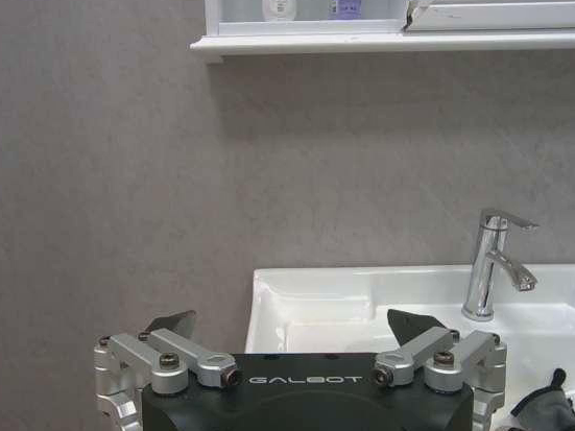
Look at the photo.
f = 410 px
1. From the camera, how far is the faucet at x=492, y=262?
It's roughly 68.1 centimeters from the lens.
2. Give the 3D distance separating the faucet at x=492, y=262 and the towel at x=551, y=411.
That's roughly 22.9 centimeters.
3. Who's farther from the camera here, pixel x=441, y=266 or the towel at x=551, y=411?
Pixel x=441, y=266 is farther.
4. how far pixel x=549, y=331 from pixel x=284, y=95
Estimated: 59.1 centimeters.
